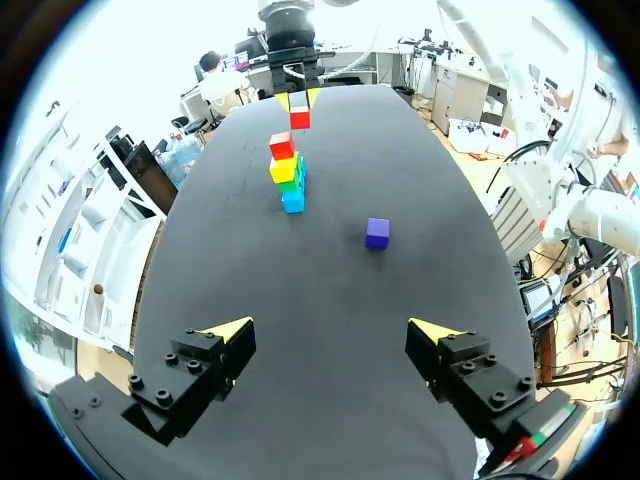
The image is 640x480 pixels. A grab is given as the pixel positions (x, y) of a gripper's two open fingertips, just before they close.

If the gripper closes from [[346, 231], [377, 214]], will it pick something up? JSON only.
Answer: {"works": false, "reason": "slips"}

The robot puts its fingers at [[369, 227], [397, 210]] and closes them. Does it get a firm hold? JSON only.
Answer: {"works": false, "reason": "finger_hits_object"}

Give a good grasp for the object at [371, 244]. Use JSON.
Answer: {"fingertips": [[359, 235], [394, 238]]}

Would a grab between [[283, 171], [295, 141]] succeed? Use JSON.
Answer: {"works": true}

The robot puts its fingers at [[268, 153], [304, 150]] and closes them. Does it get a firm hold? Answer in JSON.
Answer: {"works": true}

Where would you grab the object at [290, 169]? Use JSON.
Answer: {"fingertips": [[270, 153], [302, 148]]}

